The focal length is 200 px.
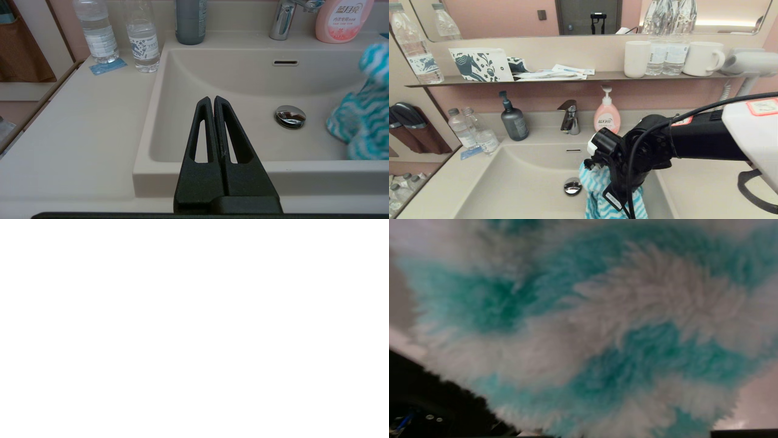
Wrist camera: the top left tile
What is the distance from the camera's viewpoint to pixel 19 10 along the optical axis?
493 millimetres

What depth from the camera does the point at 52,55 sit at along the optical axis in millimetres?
575

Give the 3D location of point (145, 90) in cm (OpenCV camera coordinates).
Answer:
(-10.5, -4.9, 42.3)

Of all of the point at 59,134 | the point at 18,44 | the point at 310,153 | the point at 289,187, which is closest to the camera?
the point at 289,187

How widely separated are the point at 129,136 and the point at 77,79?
0.750ft

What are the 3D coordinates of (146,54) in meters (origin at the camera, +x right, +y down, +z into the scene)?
(-0.110, -0.132, 0.444)

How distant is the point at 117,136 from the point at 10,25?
451 millimetres

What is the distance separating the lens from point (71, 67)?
0.517 m

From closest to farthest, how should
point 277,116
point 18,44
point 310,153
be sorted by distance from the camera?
point 310,153, point 277,116, point 18,44

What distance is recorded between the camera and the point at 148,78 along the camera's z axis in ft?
1.498

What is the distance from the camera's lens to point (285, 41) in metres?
0.495

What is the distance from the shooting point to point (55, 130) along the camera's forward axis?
1.097 ft

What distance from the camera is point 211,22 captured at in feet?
1.705

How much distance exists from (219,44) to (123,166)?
349 mm

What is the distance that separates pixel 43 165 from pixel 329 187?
1.298 ft

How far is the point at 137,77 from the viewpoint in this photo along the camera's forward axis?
45.5 centimetres

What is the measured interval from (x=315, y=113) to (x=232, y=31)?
29.7 cm

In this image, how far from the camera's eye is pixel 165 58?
16.61 inches

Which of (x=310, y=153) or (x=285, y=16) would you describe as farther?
(x=285, y=16)

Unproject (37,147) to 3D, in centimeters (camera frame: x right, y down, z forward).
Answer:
(-25.2, 5.5, 31.0)

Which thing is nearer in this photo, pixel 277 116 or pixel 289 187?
pixel 289 187

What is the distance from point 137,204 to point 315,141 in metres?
0.364
